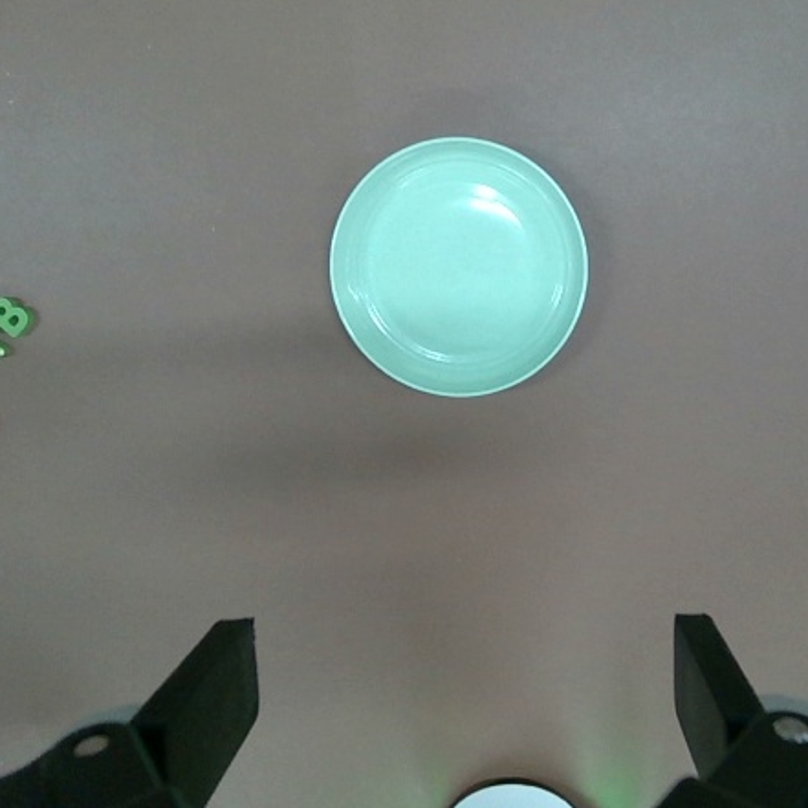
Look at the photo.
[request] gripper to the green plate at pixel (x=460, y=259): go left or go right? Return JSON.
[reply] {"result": "left"}
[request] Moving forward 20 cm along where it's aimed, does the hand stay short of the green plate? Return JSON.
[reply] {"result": true}
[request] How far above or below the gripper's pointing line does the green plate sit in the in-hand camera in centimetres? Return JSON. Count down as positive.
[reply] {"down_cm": -10.1}
